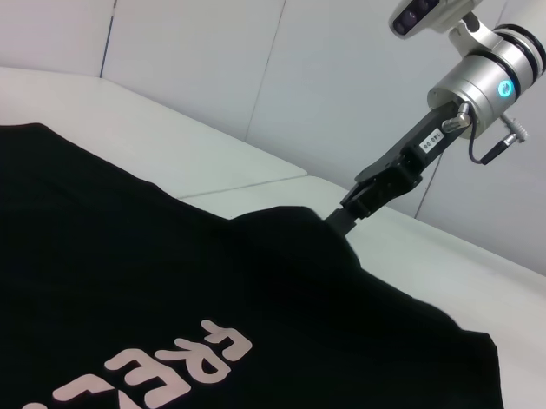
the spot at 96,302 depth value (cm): 39.2
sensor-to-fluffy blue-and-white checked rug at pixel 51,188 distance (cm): not in the image
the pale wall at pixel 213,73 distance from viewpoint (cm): 107.4
